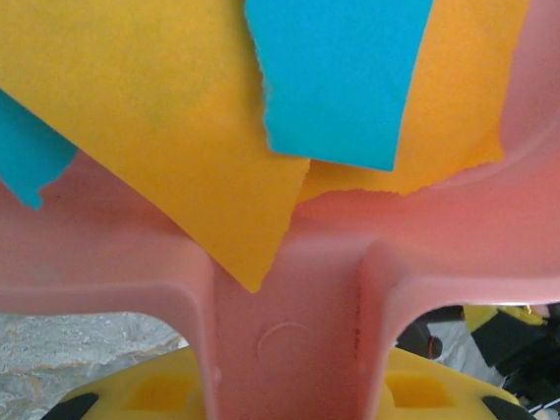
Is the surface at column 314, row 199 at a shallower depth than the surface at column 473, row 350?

Yep.

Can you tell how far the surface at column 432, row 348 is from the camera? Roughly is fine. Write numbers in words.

Forty-three centimetres.

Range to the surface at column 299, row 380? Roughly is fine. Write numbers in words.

Seven centimetres.

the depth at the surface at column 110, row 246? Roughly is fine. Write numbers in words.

Six centimetres.

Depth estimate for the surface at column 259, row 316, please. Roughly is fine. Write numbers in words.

Six centimetres.

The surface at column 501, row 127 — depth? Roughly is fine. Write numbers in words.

Seven centimetres.

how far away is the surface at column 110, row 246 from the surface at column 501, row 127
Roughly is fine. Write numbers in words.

Seven centimetres.

